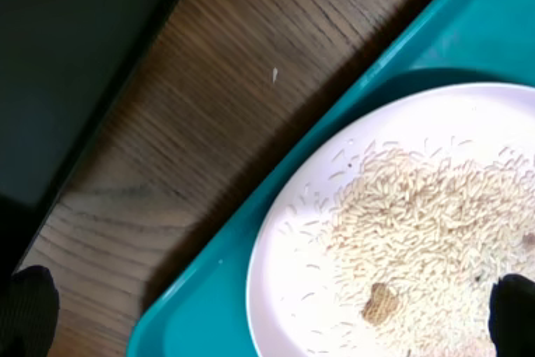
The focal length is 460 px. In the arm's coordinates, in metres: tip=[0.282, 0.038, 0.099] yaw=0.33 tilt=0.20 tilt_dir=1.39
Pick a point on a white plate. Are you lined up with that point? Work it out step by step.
White plate: at (465, 121)
Where the gripper would land: (250, 139)
Offset right in the picture ≈ 0.091 m
Offset up in the picture ≈ 0.009 m
Picture right, in the arm's axes = (cos(yaw), sin(yaw)) = (cos(0.33), sin(0.33)) = (0.946, 0.324)
Picture up, in the arm's axes = (-sin(yaw), cos(yaw)) = (-0.324, 0.946)
Move = offset right × picture right + offset up × picture up = 0.091 × (0.946, 0.324) + 0.009 × (-0.324, 0.946) = (0.083, 0.038) m
New position = tip + move = (0.282, 0.038) + (0.083, 0.038) = (0.365, 0.076) m
Length of the move = √(0.083² + 0.038²) = 0.091 m
Lined up (within 0.02 m)? 0.091 ≥ 0.02, so no
